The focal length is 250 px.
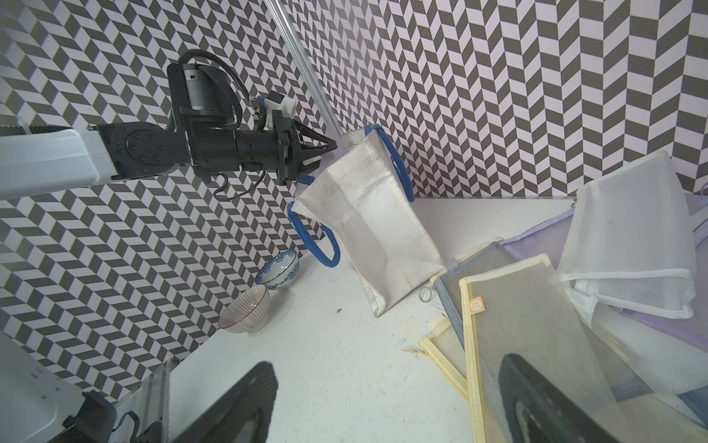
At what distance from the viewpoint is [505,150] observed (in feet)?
1.604

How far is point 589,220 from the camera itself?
0.346 meters

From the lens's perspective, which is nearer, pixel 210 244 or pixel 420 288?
pixel 420 288

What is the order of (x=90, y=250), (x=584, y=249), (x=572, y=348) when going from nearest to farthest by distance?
1. (x=572, y=348)
2. (x=584, y=249)
3. (x=90, y=250)

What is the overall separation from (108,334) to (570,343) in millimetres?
825

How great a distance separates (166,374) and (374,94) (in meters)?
0.785

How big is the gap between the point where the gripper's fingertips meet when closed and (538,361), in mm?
232

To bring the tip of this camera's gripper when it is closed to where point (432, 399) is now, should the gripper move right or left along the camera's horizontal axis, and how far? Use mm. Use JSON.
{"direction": "right", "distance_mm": 67}

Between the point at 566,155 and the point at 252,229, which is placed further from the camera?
the point at 252,229

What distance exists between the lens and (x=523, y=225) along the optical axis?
43.8cm

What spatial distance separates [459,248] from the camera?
46.3 cm

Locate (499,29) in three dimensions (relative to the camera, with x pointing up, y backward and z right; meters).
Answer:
(0.299, -0.391, 0.200)

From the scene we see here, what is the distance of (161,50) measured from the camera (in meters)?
0.533

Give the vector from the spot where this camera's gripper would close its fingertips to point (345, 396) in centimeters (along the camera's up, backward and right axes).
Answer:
(-15.4, -23.3, -3.7)

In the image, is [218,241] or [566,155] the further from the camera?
[218,241]

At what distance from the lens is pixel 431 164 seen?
629 millimetres

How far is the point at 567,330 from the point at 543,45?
1.228 feet

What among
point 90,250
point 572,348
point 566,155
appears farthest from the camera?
point 90,250

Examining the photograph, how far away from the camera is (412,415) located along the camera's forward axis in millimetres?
276

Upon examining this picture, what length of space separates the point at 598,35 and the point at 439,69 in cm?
23.9

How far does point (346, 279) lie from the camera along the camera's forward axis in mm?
540

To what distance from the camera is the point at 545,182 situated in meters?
0.470

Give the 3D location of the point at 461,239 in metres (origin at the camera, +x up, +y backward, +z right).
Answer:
(-0.013, -0.480, 0.173)

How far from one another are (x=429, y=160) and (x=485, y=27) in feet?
0.884

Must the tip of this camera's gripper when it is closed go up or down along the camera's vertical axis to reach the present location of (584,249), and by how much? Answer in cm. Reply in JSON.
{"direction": "up", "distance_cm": 3.1}

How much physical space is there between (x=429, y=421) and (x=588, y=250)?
0.271 metres

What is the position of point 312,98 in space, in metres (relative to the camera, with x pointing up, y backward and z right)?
(0.384, -0.761, -0.186)
